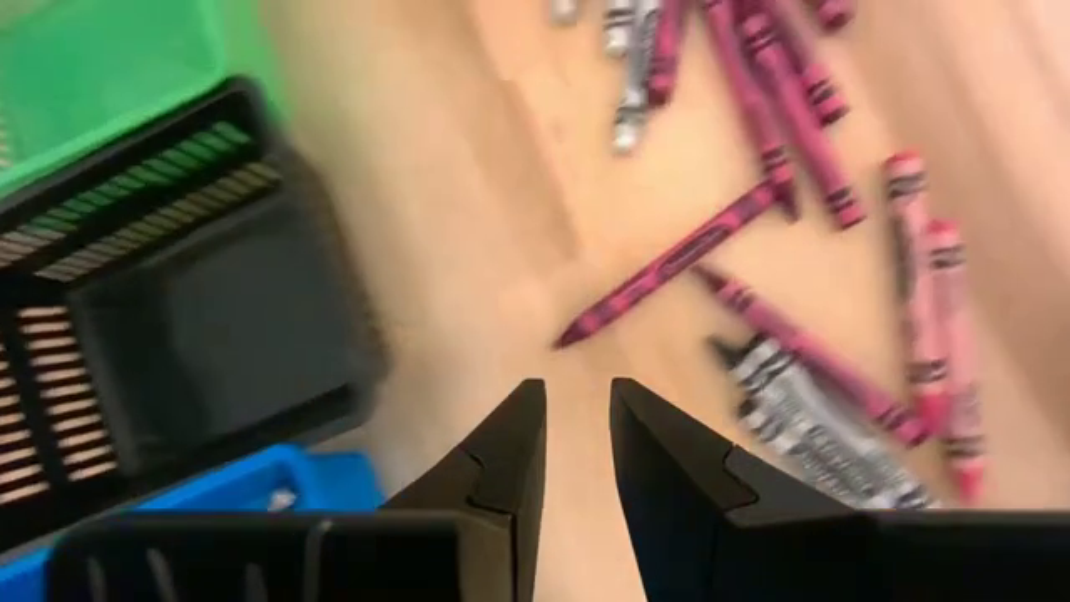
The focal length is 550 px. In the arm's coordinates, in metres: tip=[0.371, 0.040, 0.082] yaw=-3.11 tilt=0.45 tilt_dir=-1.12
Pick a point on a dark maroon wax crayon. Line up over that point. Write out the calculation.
Dark maroon wax crayon: at (676, 261)
Going straight down, the gripper lands at: (608, 368)
Gap right in the image: about 0.024 m
Gap up in the image: about 0.037 m
Image right, in the arm's axes = (cos(yaw), sin(yaw)) = (cos(-3.11), sin(-3.11)) = (-1.000, -0.032)
Image up, in the arm's axes = (-sin(yaw), cos(yaw)) = (0.032, -1.000)
Move = gap right * image right + gap up * image up = 0.024 * (-1.000, -0.032) + 0.037 * (0.032, -1.000) = (-0.023, -0.038) m
New position = tip + move = (0.371, 0.040) + (-0.023, -0.038) = (0.348, 0.002) m
Distance to move = sqrt((-0.023)^2 + (-0.038)^2) = 0.044 m
Lined up to begin with (within 0.02 m)? 0.044 >= 0.02, so no
